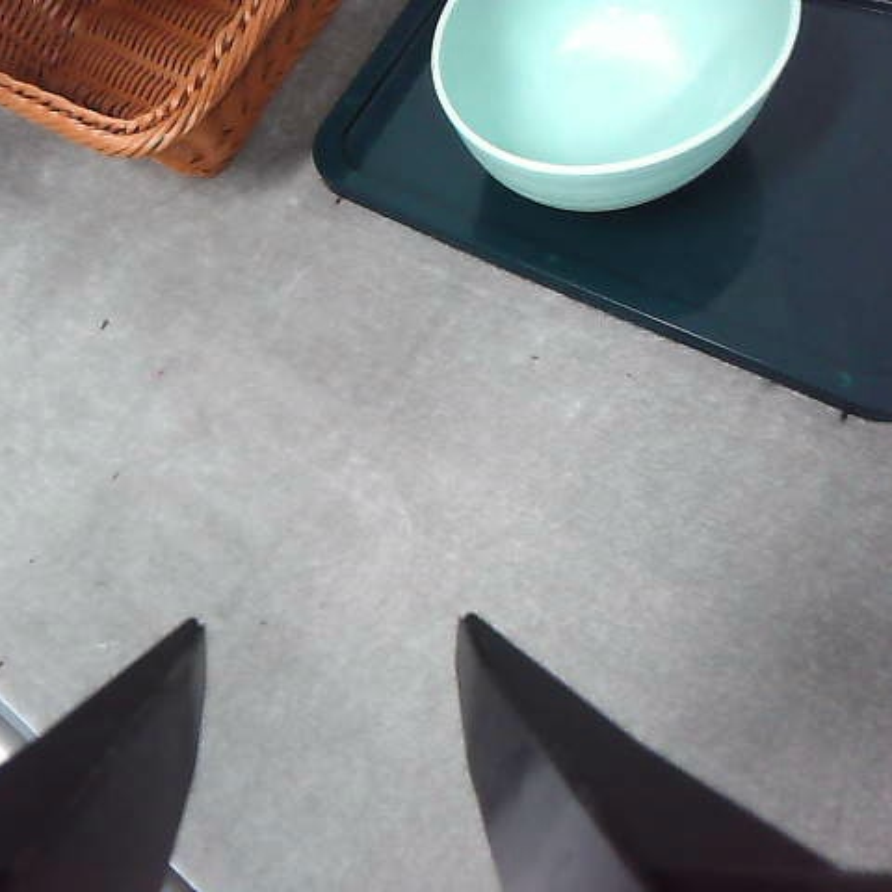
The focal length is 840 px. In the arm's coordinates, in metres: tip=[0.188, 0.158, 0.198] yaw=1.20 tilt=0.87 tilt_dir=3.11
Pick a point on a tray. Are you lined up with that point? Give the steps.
Tray: pixel (772, 264)
Where the gripper would land if it went straight down: (518, 750)
Error right in the picture ≈ 0.104 m
Error up in the picture ≈ 0.161 m
Picture right, in the arm's axes = (cos(yaw), sin(yaw)) = (cos(1.20), sin(1.20)) = (0.362, 0.932)
Picture up, in the arm's axes = (-sin(yaw), cos(yaw)) = (-0.932, 0.362)
Move = error right × picture right + error up × picture up = 0.104 × (0.362, 0.932) + 0.161 × (-0.932, 0.362) = (-0.112, 0.155) m
Goal = tip + move = (0.188, 0.158) + (-0.112, 0.155) = (0.076, 0.313) m
Length of the move = √((-0.112)² + 0.155²) = 0.191 m
Lined up (within 0.02 m)? 0.191 ≥ 0.02, so no
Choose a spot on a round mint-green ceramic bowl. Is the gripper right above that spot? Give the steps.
Round mint-green ceramic bowl: pixel (595, 103)
Where the gripper would land if it went straight down: (518, 750)
Error right in the picture ≈ 0.054 m
Error up in the picture ≈ 0.244 m
Picture right, in the arm's axes = (cos(yaw), sin(yaw)) = (cos(1.20), sin(1.20)) = (0.362, 0.932)
Picture up, in the arm's axes = (-sin(yaw), cos(yaw)) = (-0.932, 0.362)
Move = error right × picture right + error up × picture up = 0.054 × (0.362, 0.932) + 0.244 × (-0.932, 0.362) = (-0.208, 0.139) m
Goal = tip + move = (0.188, 0.158) + (-0.208, 0.139) = (-0.020, 0.297) m
Length of the move = √((-0.208)² + 0.139²) = 0.250 m
Lined up (within 0.02 m)? 0.250 ≥ 0.02, so no
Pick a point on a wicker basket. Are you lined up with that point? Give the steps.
Wicker basket: pixel (108, 64)
Where the gripper would land if it went straight down: (518, 750)
Error right in the picture ≈ -0.177 m
Error up in the picture ≈ 0.336 m
Picture right, in the arm's axes = (cos(yaw), sin(yaw)) = (cos(1.20), sin(1.20)) = (0.362, 0.932)
Picture up, in the arm's axes = (-sin(yaw), cos(yaw)) = (-0.932, 0.362)
Move = error right × picture right + error up × picture up = -0.177 × (0.362, 0.932) + 0.336 × (-0.932, 0.362) = (-0.377, -0.043) m
Goal = tip + move = (0.188, 0.158) + (-0.377, -0.043) = (-0.189, 0.115) m
Length of the move = √((-0.377)² + (-0.043)²) = 0.379 m
Lined up (within 0.02 m)? 0.379 ≥ 0.02, so no
